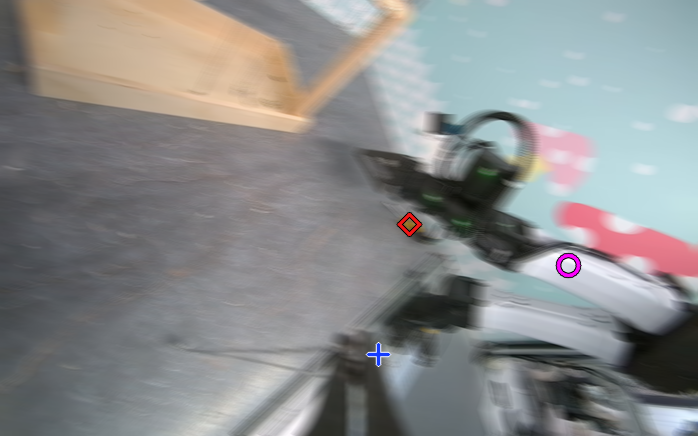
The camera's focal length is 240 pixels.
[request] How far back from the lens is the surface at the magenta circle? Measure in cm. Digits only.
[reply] 34.5
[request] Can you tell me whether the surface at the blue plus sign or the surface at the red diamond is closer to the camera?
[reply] surface at the blue plus sign
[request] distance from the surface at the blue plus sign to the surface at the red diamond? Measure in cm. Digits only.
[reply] 57.9
